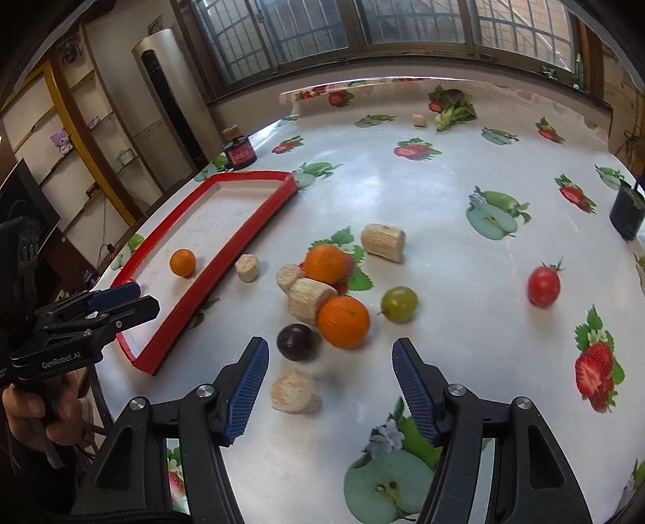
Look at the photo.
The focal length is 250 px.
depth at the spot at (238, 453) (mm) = 141
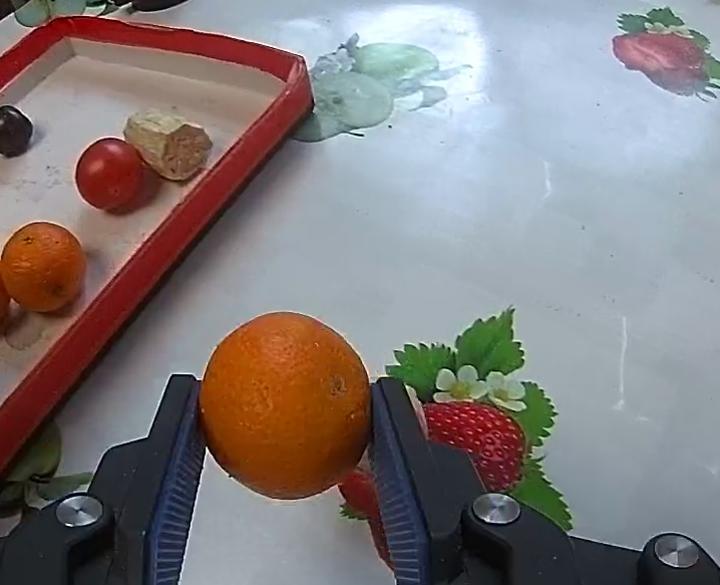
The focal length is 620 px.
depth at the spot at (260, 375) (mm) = 108
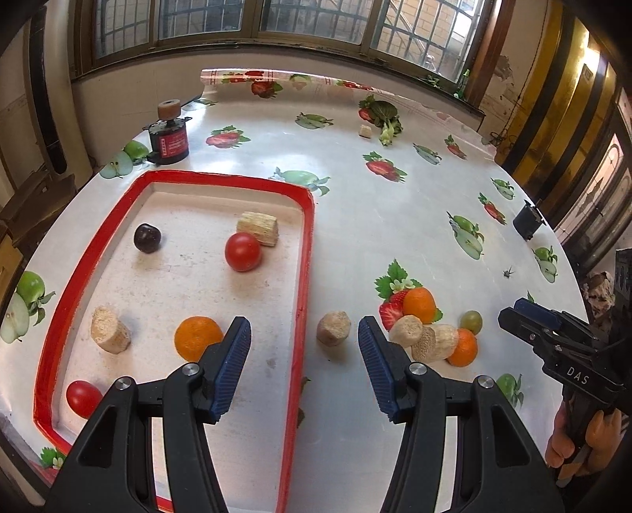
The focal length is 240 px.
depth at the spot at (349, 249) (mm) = 248
